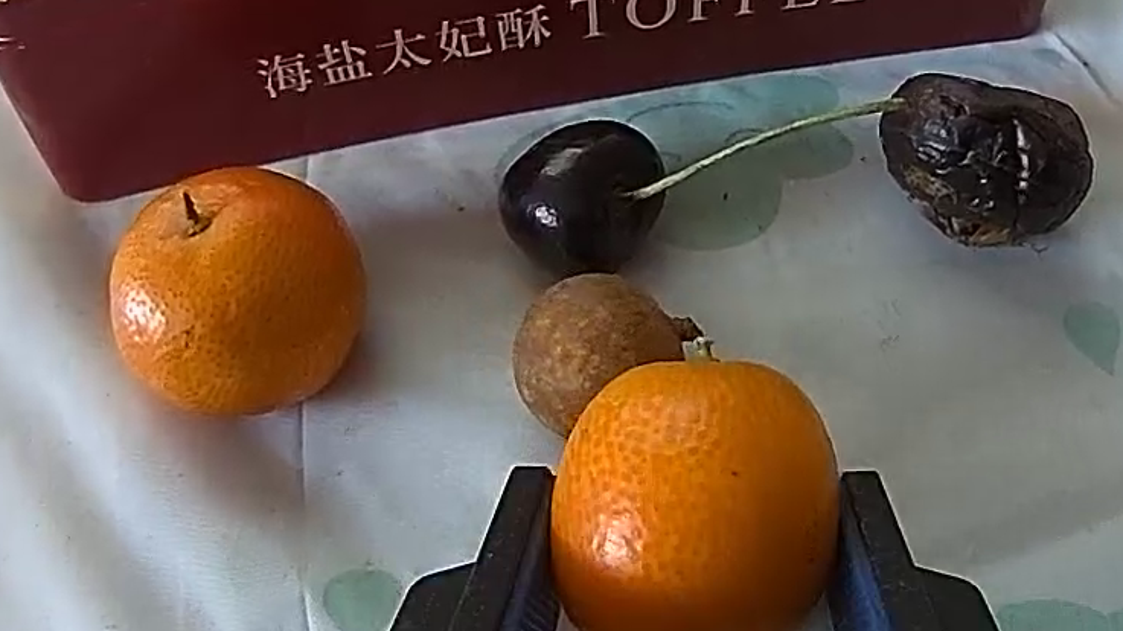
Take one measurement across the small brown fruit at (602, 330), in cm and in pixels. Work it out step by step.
Physical size ~ 2.3 cm
Edge pixels: (517, 386), (651, 299)
Size in the image = sqrt((651 - 517)**2 + (386 - 299)**2) = 160 px
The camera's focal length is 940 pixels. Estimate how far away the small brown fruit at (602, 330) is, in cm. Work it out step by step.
Depth = focal length * physical size / size in the image = 940 * 2.3 / 160 = 13.5 cm
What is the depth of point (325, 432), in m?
0.138
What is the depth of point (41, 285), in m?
0.154
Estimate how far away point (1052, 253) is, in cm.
16.4
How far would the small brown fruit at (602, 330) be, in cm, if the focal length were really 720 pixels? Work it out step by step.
Depth = focal length * physical size / size in the image = 720 * 2.3 / 160 = 10.3 cm
